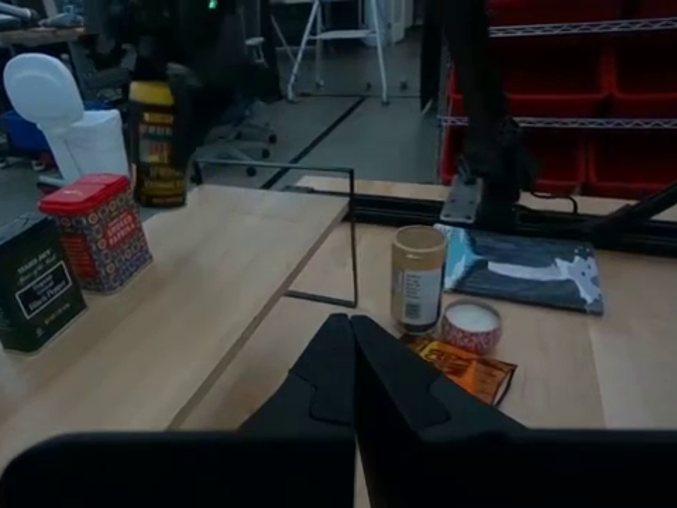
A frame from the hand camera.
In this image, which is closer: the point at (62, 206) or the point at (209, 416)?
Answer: the point at (62, 206)
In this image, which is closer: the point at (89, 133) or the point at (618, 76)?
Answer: the point at (618, 76)
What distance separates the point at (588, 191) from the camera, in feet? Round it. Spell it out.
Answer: six feet
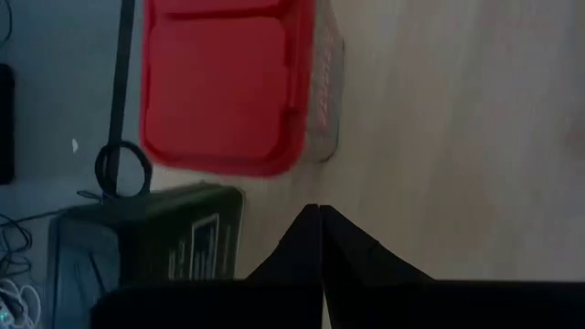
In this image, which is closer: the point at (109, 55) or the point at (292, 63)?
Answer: the point at (292, 63)
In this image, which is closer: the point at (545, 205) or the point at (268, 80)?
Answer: the point at (268, 80)
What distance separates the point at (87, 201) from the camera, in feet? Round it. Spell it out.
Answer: four feet
